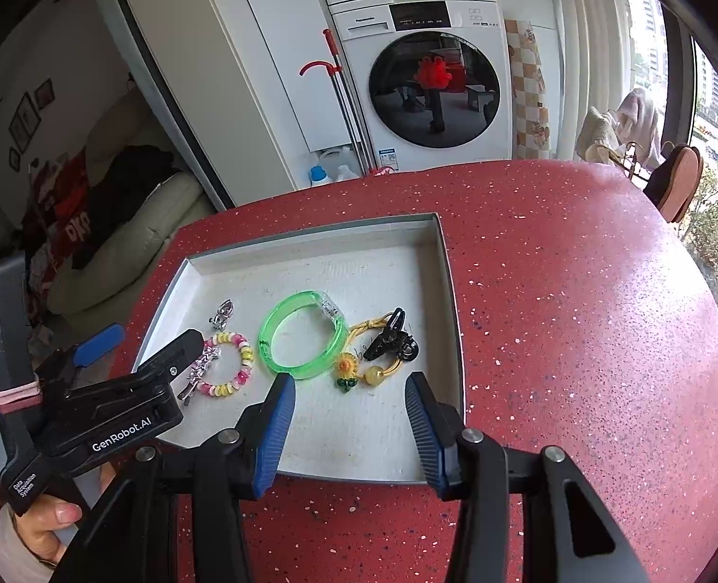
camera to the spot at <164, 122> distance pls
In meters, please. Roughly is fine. 0.71
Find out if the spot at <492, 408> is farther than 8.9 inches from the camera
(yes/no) no
